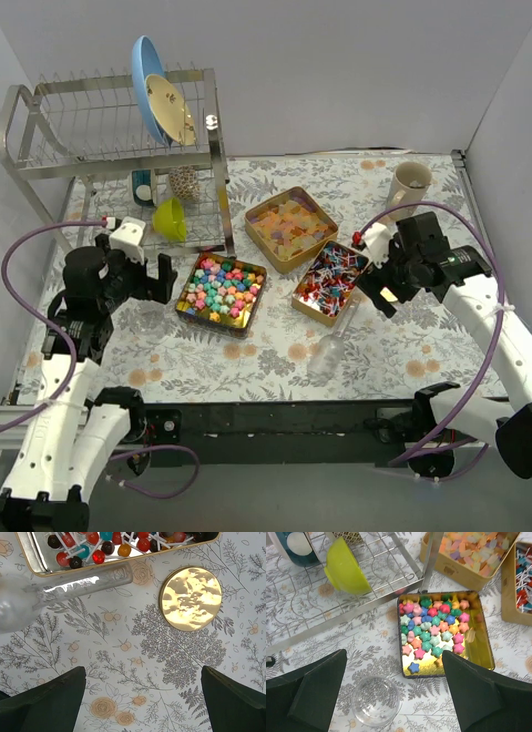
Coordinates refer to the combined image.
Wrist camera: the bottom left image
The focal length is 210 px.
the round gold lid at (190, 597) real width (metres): 0.083
